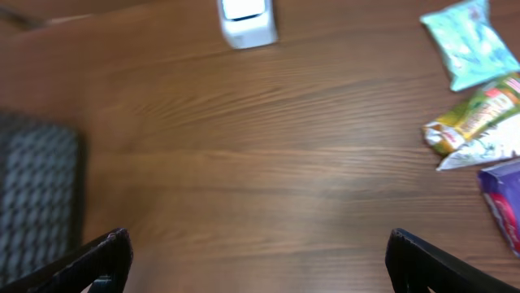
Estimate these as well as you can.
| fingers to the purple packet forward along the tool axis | 9.0 inches |
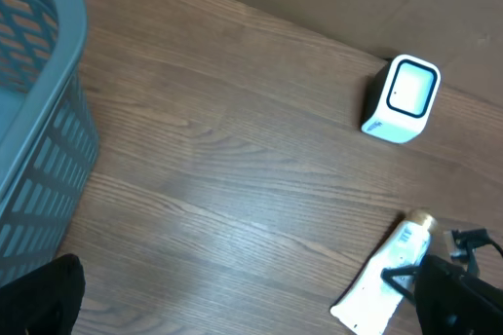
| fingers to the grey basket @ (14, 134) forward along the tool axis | 4.4 inches |
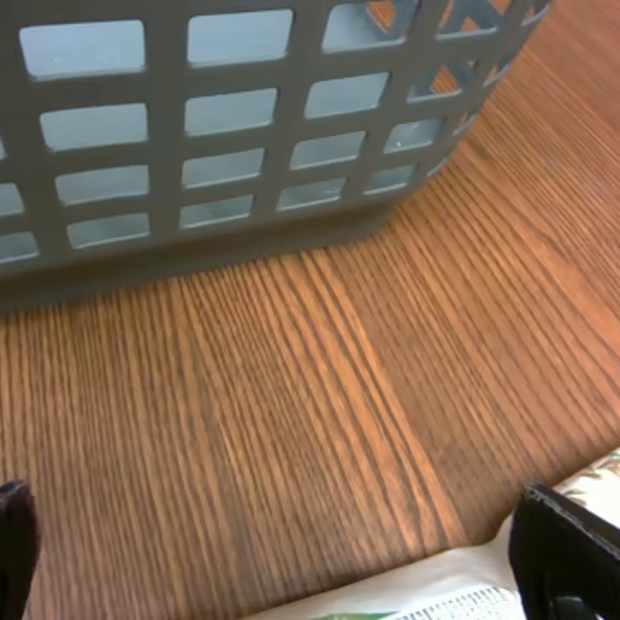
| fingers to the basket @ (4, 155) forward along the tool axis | 2.9 inches |
